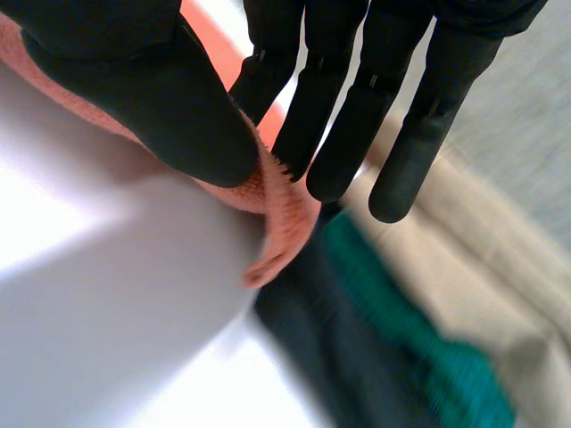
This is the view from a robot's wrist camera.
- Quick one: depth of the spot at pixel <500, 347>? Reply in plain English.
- The range from the camera to the spot at pixel <500, 347> is 18.9 cm.
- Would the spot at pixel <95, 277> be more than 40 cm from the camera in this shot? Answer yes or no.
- No.
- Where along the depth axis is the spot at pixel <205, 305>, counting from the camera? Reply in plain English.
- The spot at pixel <205, 305> lies at roughly 21.1 cm from the camera.
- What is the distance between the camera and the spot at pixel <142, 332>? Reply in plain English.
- The spot at pixel <142, 332> has a depth from the camera of 17.5 cm.
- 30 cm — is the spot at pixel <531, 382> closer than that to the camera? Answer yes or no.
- Yes.
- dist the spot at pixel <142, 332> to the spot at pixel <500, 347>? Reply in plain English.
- The straight-line distance between the spot at pixel <142, 332> and the spot at pixel <500, 347> is 19.0 cm.
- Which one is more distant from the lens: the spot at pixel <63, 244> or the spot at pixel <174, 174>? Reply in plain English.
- Measured from the camera, the farther of the spot at pixel <63, 244> and the spot at pixel <174, 174> is the spot at pixel <174, 174>.
